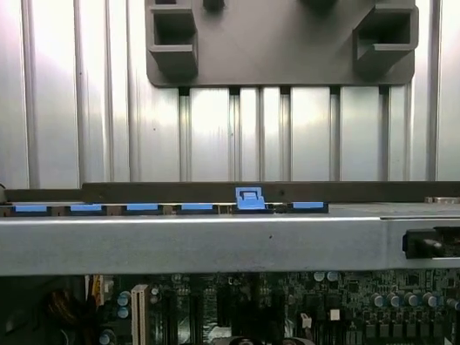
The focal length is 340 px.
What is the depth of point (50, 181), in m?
0.268
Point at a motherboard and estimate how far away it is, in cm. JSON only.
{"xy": [354, 301], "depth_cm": 26.1}
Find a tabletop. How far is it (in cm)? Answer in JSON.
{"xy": [66, 104], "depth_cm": 26.7}
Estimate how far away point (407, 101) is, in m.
0.274
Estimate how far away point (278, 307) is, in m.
0.258
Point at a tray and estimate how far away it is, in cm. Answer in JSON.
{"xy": [280, 43], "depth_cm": 26.4}
